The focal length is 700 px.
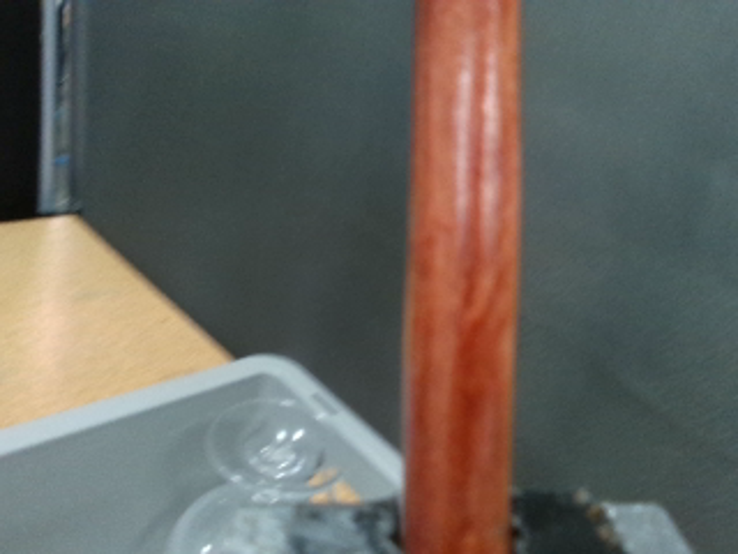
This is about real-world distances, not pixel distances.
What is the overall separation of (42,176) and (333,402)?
661mm

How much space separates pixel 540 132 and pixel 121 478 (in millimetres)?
318

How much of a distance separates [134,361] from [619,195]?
18.25 inches

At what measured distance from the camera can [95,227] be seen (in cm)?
86.6

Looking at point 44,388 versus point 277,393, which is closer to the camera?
point 277,393

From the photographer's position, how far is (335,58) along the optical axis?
21.66 inches

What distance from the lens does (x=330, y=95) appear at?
560mm

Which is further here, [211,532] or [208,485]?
[208,485]

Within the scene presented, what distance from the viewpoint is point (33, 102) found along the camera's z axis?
85.3 centimetres

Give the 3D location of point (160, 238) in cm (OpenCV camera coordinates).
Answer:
(-23.9, -4.0, 76.7)

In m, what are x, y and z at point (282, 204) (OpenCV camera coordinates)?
(-0.087, -0.063, 0.620)

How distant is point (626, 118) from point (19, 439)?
35.8 cm

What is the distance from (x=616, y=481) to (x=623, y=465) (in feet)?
0.043

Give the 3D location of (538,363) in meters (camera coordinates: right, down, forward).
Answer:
(0.106, 0.059, 0.475)

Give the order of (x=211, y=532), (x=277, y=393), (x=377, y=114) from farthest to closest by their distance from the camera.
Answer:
(x=377, y=114), (x=277, y=393), (x=211, y=532)

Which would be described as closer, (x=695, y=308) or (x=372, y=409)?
(x=695, y=308)

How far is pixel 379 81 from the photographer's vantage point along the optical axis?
523mm

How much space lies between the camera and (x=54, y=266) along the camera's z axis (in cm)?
77.7

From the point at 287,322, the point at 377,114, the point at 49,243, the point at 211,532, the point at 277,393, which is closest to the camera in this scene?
the point at 211,532

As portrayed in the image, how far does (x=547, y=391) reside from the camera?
47.3 centimetres

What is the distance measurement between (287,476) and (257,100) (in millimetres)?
393

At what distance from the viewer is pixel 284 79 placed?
0.594 m

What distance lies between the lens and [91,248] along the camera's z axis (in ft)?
2.734
